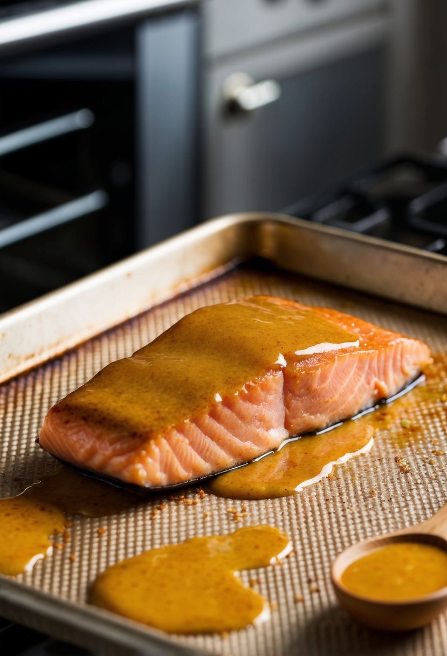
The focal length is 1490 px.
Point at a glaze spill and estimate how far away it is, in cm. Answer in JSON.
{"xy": [193, 582], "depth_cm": 54.3}
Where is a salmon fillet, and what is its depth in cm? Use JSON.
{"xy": [227, 390], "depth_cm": 61.1}
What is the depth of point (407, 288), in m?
0.735
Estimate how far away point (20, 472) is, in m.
0.612
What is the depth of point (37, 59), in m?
0.868
